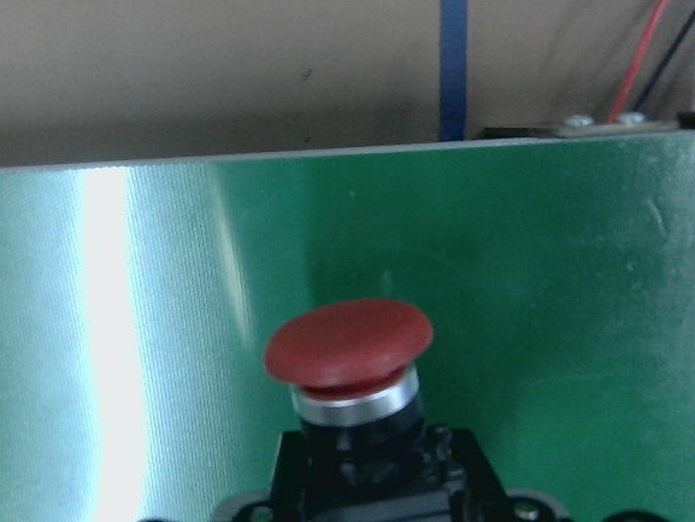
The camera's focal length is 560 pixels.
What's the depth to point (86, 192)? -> 15.1 centimetres
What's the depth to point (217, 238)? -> 15.5 centimetres
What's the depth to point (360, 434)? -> 13.2 centimetres
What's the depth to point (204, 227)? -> 15.4 centimetres
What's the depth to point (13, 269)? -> 15.7 centimetres
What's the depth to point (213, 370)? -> 16.5 centimetres
